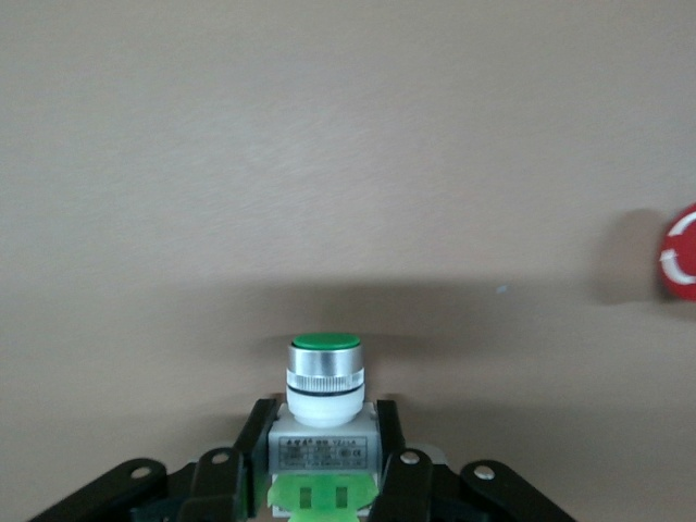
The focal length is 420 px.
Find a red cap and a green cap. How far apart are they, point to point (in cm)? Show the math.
Red cap: pixel (680, 253), depth ≈ 16.0 cm
Green cap: pixel (326, 342), depth ≈ 14.7 cm
Gap in the image plane ≈ 13.8 cm
Depth gap = 16.0 − 14.7 = 1.3 cm
Total distance = √(gap in the image plane² + depth gap²) = √(13.8² + 1.3²) = 13.9 cm
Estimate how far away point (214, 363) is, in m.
0.164
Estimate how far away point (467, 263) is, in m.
0.164
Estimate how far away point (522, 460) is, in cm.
16.9
